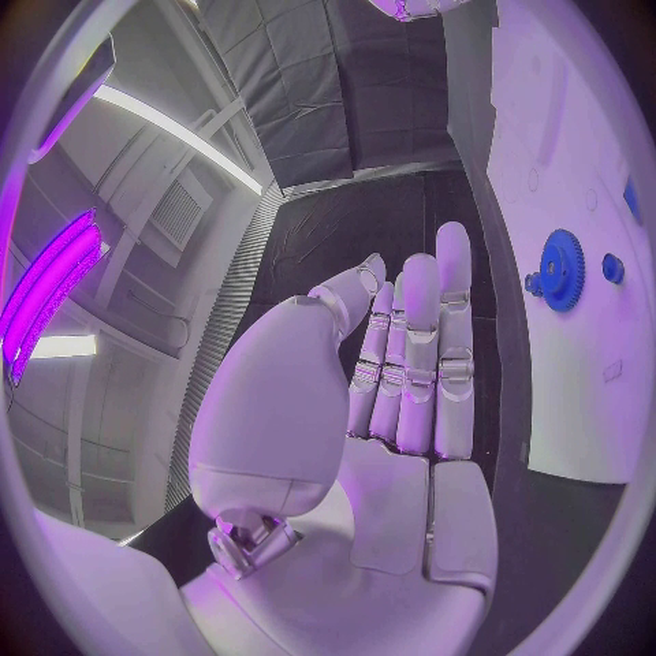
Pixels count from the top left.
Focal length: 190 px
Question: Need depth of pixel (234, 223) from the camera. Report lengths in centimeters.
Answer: 171

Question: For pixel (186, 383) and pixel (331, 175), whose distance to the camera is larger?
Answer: pixel (186, 383)

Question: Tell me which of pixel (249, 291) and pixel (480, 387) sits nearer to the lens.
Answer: pixel (480, 387)

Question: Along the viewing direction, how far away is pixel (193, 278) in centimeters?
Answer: 152

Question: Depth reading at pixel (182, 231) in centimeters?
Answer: 143

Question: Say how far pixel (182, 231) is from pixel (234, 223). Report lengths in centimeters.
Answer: 56

